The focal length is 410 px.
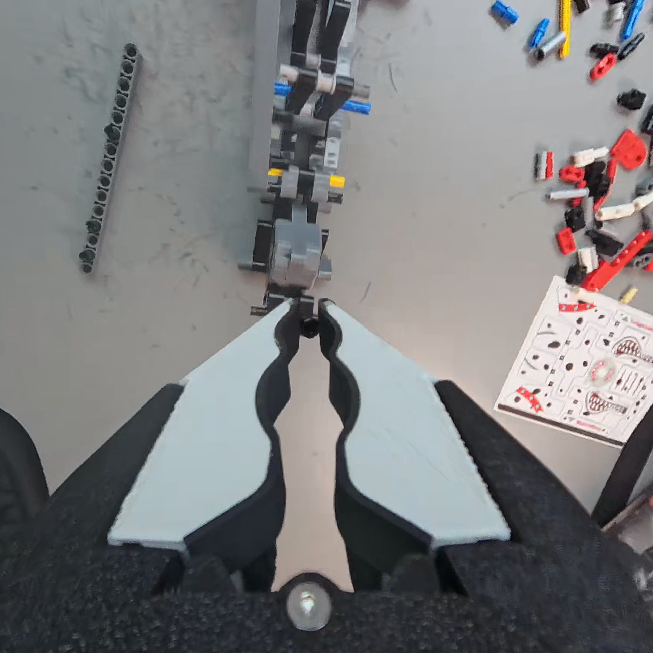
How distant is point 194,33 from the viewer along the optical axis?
0.710 feet

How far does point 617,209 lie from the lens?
0.935ft

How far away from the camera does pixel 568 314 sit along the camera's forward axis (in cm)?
30.5

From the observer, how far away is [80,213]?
22.4cm

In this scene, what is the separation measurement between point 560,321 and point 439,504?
283 mm

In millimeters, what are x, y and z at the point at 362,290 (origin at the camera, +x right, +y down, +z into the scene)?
(23, -23, 269)

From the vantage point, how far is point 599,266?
295 mm

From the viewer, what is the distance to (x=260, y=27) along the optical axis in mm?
143

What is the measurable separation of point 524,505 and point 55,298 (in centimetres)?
25.5

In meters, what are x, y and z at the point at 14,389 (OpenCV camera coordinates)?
(-0.189, 0.039, 0.237)

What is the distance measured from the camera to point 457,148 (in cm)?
26.0

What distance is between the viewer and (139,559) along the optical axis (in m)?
0.058

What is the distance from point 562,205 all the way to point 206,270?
0.785 ft

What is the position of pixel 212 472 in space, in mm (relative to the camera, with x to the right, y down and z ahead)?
(-21, 27, 72)

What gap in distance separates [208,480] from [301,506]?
0.252 meters

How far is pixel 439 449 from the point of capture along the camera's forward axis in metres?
0.079
